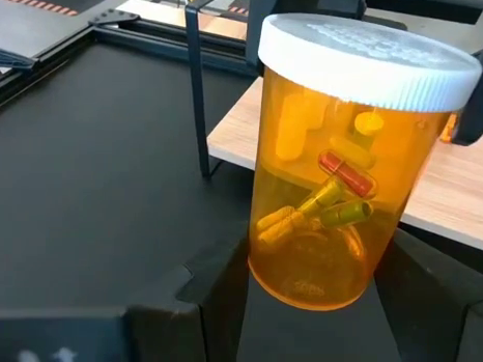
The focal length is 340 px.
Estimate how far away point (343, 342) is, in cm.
27.0
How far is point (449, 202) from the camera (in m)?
0.326
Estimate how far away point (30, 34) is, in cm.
213.8
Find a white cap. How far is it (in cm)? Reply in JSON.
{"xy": [371, 64], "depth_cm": 5.5}
